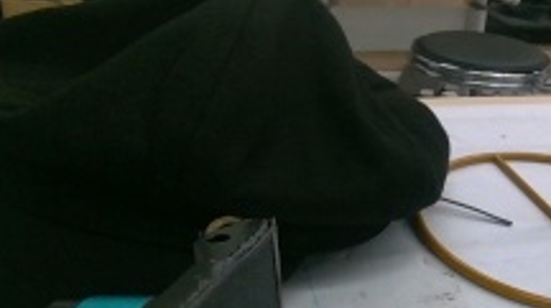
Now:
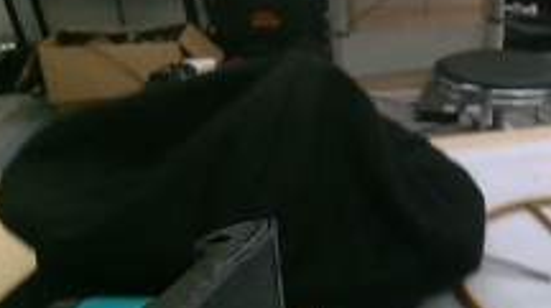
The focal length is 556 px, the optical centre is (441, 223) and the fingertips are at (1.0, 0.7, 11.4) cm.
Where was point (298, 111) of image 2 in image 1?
[261, 20]
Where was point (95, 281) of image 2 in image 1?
[37, 171]
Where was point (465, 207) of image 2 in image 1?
[428, 137]
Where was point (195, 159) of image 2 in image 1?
[149, 55]
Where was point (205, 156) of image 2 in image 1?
[160, 53]
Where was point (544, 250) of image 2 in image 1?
[506, 198]
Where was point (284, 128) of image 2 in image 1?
[246, 35]
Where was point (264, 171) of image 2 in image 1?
[220, 71]
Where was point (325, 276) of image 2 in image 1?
[278, 182]
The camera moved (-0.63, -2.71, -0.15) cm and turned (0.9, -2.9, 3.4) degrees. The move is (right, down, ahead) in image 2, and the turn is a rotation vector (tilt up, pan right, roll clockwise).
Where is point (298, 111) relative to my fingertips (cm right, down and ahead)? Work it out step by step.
Match in image 1: (261, 20)
Lens distortion: small
Without the rotation = (261, 20) rotated by (-0.9, 2.9, -3.4) degrees = (281, 43)
Shift in y = 43 - 111 = -68 px
Pixels from centre = 43 - 223 = -180 px
Depth = (focal length × move down - pixels from centre × move ahead) / shift = (556 × (-2.71) - (-180) × (-0.15)) / (-68) = (-1506.76 - 27) / (-68) = -1533.76 / (-68) = 22.6 cm
Right of the camera = (x - centre x) × depth / focal length = (298 - 441) × 22.6 / 556 = -5.8 cm
Down from the camera = (y - centre y) × depth / focal length = (111 - 223) × 22.6 / 556 = -4.6 cm
Offset = (right, down, depth) - fingertips = (-5.8, -4.6, 22.6) - (1.0, 0.7, 11.4) = (-6.8, -5.3, 11.2) cm
Is that point where the fingertips would close? no
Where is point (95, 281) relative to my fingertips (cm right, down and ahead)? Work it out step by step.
Match in image 1: (37, 171)
Lens distortion: small
Without the rotation = (37, 171) rotated by (-0.9, 2.9, -3.4) degrees = (77, 204)
Shift in y = 204 - 281 = -77 px
Pixels from centre = 204 - 223 = -19 px
Depth = (focal length × move down - pixels from centre × move ahead) / shift = (556 × (-2.71) - (-19) × (-0.15)) / (-77) = (-1506.76 - 2.85) / (-77) = -1509.61 / (-77) = 19.6 cm
Right of the camera = (x - centre x) × depth / focal length = (95 - 441) × 19.6 / 556 = -12.2 cm
Down from the camera = (y - centre y) × depth / focal length = (281 - 223) × 19.6 / 556 = 2.0 cm
Offset = (right, down, depth) - fingertips = (-12.2, 2.0, 19.6) - (1.0, 0.7, 11.4) = (-13.2, 1.3, 8.2) cm
Is that point where the fingertips would close? no
